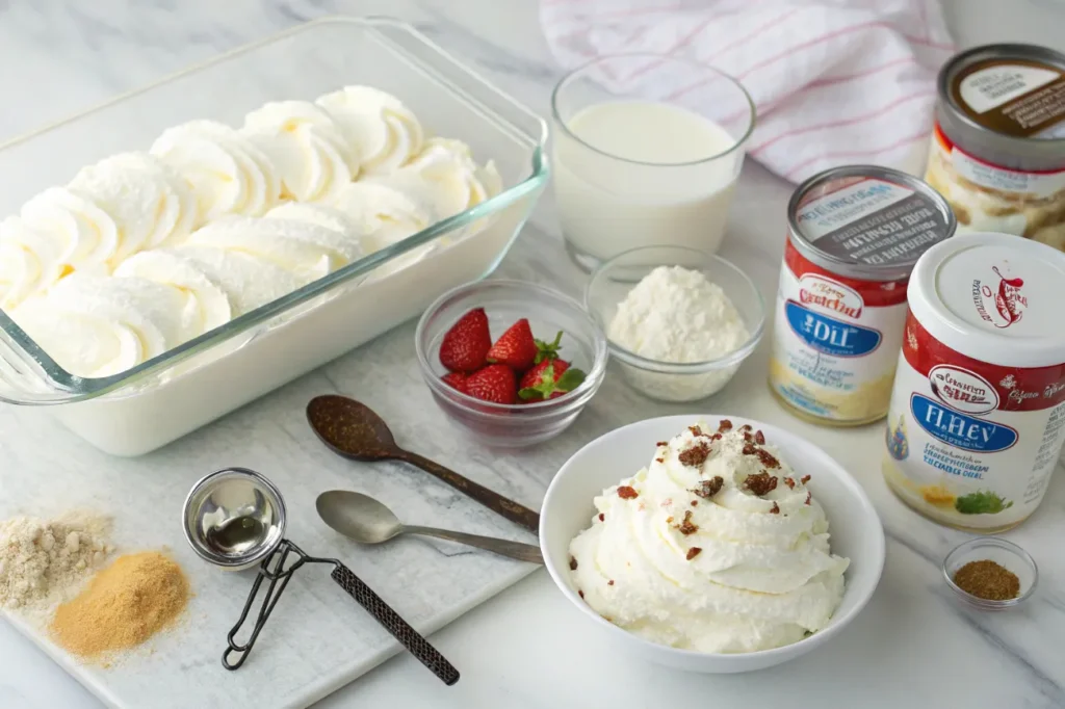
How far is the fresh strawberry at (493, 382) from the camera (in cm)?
125.8
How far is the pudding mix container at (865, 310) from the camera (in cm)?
123.7
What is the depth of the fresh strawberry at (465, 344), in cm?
128.2
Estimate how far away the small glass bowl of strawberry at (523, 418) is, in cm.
127.6
